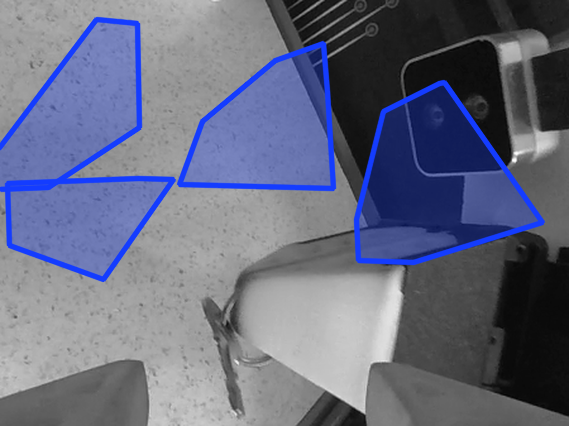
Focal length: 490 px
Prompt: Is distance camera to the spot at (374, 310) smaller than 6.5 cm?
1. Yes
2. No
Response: 2. No

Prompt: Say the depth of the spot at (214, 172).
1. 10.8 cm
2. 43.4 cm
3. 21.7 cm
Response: 2. 43.4 cm

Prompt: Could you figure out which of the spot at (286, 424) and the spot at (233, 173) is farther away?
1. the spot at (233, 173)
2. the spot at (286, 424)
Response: 1. the spot at (233, 173)

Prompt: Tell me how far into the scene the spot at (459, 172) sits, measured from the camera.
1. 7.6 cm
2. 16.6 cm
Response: 2. 16.6 cm

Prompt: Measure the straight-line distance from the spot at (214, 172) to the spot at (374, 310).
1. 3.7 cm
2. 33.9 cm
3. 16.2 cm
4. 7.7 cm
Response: 2. 33.9 cm

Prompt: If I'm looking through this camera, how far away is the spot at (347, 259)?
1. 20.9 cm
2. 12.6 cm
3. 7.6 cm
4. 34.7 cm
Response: 2. 12.6 cm

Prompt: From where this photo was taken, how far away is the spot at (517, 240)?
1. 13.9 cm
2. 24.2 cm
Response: 1. 13.9 cm

